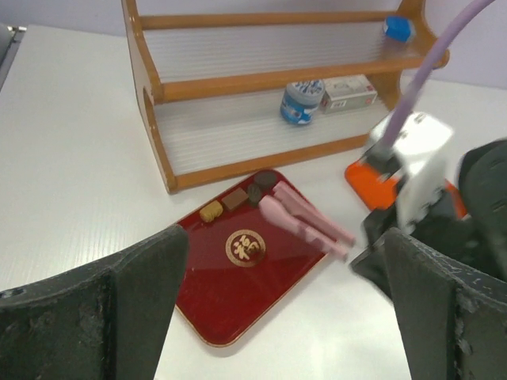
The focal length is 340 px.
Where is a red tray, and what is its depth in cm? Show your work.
Pixel: (233, 286)
Opposite edges: (186, 217), (272, 306)
Size in the image = √((272 − 186)² + (306 − 217)²) = 124 px
Physical size ≈ 16.9 cm
Distance from the camera = focal length × physical size ÷ size in the image = 340 × 16.9 ÷ 124 = 46.3 cm
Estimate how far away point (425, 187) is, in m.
0.232
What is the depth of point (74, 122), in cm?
51.7
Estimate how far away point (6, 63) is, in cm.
56.0
